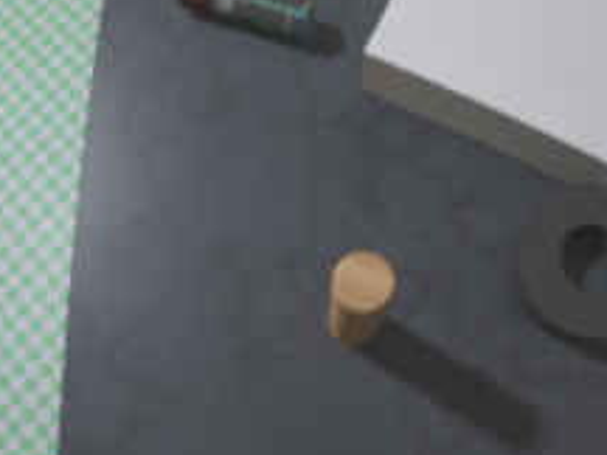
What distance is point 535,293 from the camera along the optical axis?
11.51 inches

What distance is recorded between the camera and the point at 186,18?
1.180 ft

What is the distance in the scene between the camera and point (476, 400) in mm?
298

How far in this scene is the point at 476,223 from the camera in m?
0.322

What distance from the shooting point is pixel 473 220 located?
1.058 feet

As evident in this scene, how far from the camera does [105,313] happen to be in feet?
1.030

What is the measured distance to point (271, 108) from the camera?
0.342m
